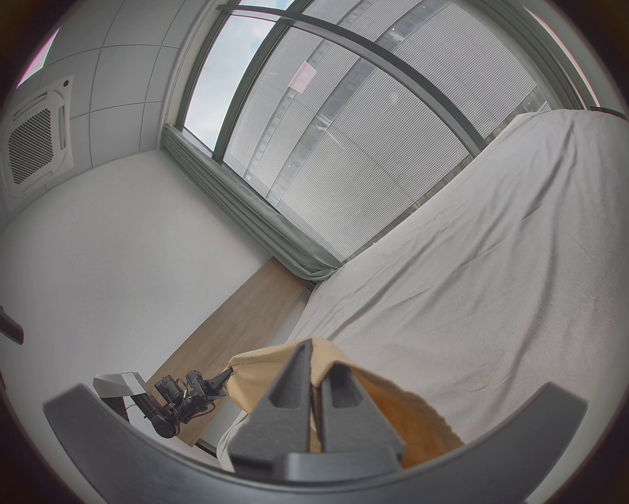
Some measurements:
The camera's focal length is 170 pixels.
between pixel (212, 186) and pixel (176, 296) which is further from camera -> pixel (212, 186)
Would you say pixel (254, 135) sits under 80 centimeters away from the camera? (Y/N) -> N
Need depth of pixel (284, 207) from the camera. Use cm. -> 147.3
Given pixel (337, 154) and pixel (239, 339), return the one closer to the camera. -> pixel (239, 339)
What's the z-distance of pixel (164, 246) from the camera? Use cm. -> 102.6
What is the distance between pixel (212, 186) and pixel (337, 154), measured point to point? Use cm. -> 115.6
How far apart are pixel (254, 135) and pixel (164, 246) in real space, point to point? Use cm. -> 116.3
